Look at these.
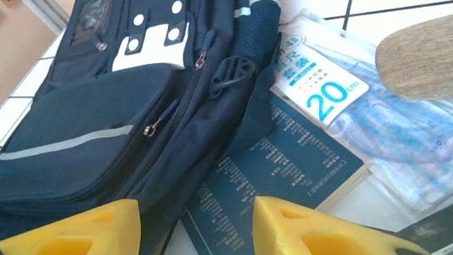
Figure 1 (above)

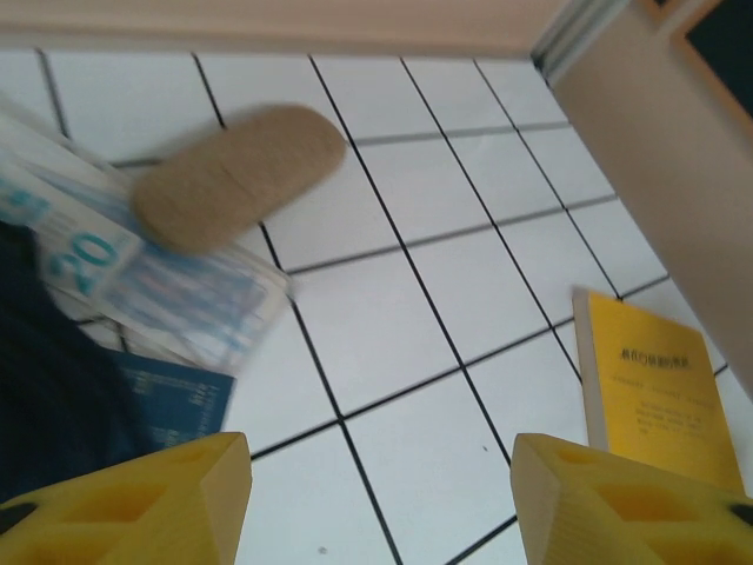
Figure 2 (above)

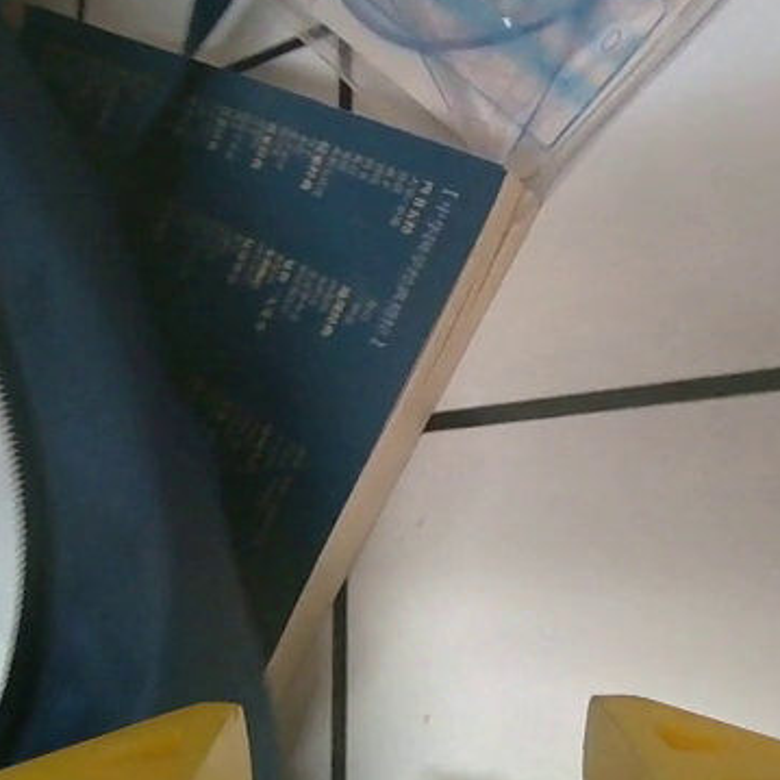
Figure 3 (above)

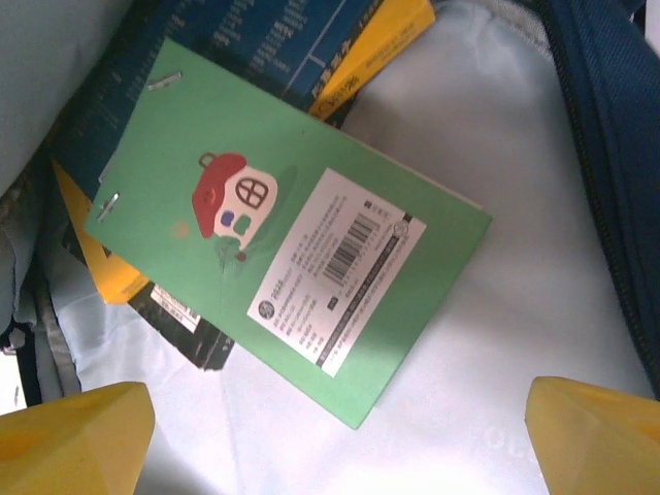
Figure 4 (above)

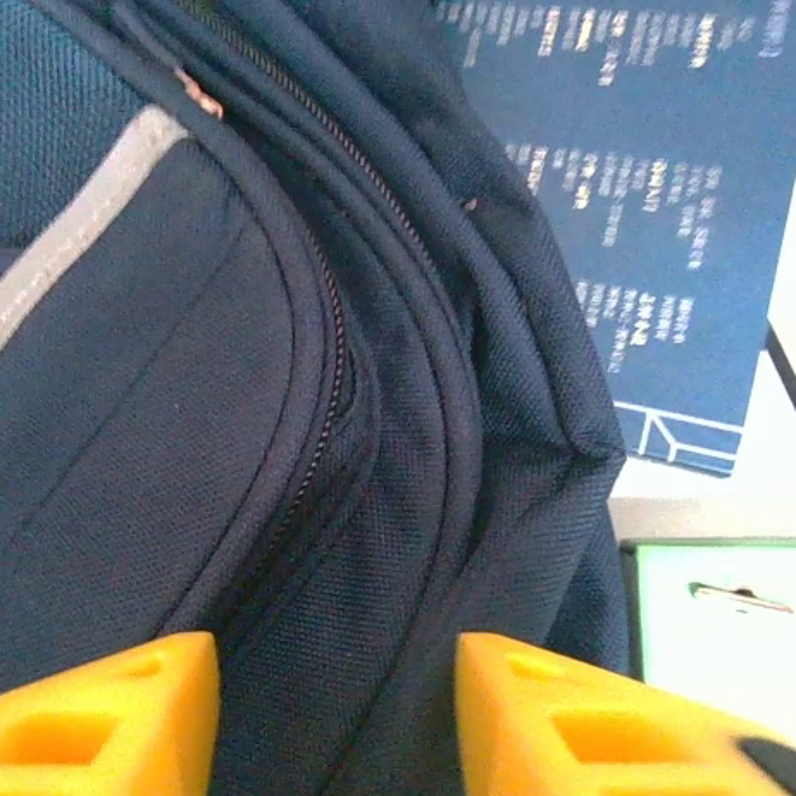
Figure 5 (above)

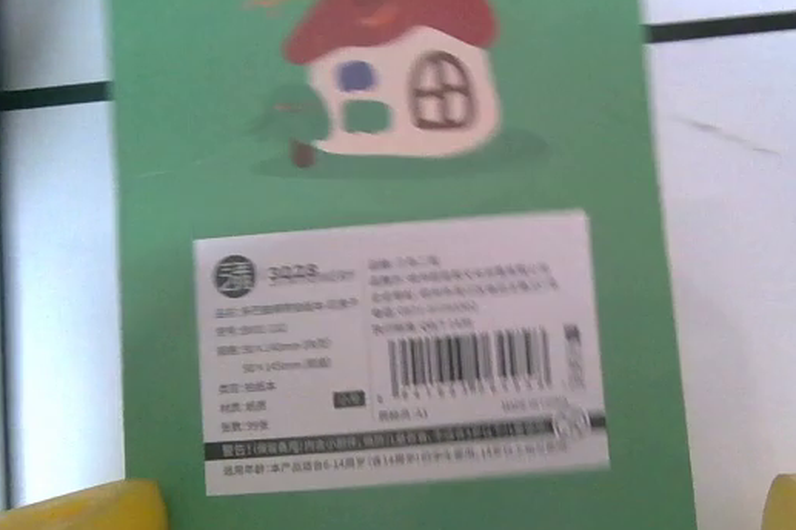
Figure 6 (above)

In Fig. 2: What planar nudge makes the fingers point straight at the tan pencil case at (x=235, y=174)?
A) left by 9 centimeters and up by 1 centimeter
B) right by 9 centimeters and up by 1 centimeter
A)
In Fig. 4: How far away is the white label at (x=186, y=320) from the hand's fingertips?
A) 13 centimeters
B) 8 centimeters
A)
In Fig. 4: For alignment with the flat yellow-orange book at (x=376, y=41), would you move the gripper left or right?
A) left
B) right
B)
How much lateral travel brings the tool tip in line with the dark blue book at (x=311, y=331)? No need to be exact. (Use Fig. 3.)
Left by 2 centimeters.
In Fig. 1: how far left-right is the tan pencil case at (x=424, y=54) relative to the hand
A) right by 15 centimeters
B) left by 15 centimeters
A)
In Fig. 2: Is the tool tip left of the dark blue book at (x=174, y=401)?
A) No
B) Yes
A)
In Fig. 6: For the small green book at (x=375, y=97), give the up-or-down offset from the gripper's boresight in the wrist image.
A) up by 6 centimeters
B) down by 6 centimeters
A)
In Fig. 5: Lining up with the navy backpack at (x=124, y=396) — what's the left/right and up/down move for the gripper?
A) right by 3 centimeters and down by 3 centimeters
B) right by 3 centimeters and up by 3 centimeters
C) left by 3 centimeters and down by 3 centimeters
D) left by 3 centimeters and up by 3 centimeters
D)
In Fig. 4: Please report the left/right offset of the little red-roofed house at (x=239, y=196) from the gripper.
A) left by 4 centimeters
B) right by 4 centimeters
A)
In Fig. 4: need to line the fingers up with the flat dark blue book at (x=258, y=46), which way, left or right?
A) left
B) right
A)
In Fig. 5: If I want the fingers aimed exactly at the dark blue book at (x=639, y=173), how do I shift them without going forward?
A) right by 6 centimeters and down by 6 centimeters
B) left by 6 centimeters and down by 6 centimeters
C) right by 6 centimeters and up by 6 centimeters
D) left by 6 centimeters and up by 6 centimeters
C)
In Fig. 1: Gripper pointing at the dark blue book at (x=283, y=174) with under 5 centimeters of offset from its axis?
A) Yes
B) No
B)
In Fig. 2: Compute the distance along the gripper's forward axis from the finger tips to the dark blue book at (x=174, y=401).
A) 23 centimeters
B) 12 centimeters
B)
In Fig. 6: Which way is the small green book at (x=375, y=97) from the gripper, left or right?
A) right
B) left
B)
